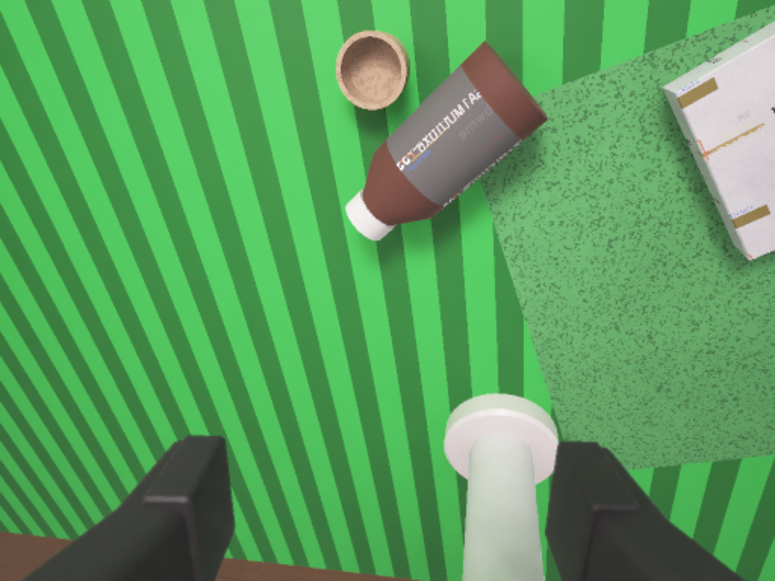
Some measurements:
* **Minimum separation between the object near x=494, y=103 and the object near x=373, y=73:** 1 cm
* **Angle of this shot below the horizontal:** 58°
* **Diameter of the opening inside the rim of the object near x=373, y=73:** 3 cm
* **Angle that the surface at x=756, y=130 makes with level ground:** 0°
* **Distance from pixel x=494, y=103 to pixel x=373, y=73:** 8 cm
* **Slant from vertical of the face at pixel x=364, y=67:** 90°
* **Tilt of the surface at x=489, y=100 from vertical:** 80°
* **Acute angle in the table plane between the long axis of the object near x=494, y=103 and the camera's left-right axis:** 45°
